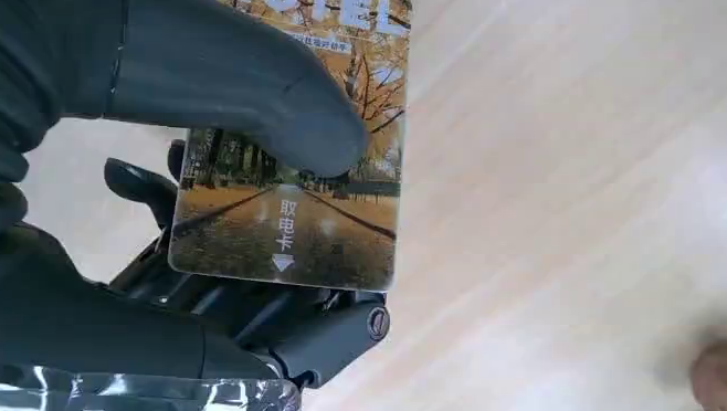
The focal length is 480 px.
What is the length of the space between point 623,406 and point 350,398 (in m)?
0.235

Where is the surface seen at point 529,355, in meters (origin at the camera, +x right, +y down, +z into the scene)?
(0.113, 0.102, 0.324)

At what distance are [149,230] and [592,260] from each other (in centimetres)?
24.1

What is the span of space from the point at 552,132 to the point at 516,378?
0.629 ft

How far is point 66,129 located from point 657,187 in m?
0.286

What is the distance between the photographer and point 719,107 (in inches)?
9.35

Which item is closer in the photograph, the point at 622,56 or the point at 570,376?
the point at 622,56

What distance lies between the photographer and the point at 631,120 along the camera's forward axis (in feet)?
0.761

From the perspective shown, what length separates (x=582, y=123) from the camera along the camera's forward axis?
8.95 inches

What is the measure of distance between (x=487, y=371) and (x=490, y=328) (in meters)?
0.045

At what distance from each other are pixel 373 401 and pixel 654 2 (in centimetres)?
27.1

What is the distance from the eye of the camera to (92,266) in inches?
8.67

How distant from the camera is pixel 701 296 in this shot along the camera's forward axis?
32.3 centimetres

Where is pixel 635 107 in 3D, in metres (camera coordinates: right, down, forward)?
(0.128, -0.046, 0.228)

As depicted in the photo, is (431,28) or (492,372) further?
(492,372)

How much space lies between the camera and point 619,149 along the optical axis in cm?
24.0

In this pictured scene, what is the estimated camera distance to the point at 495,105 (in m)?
0.214

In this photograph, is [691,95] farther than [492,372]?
No

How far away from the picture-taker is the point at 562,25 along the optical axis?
0.659 feet

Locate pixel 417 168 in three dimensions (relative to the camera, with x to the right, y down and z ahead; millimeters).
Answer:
(24, -17, 222)

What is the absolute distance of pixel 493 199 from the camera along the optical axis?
0.792 ft
